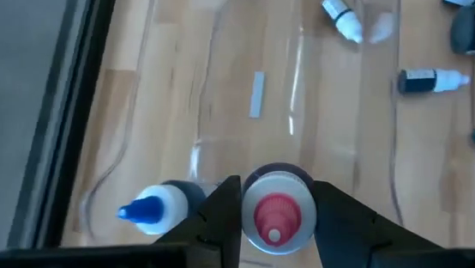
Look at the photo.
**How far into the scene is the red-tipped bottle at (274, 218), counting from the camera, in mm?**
92 millimetres

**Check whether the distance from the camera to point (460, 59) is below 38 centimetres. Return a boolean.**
True

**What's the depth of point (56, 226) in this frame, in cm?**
29 centimetres

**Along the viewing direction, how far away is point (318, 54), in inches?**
10 inches

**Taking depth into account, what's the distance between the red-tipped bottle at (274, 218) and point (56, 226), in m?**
0.28 metres

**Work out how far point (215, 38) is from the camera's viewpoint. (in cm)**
28 centimetres

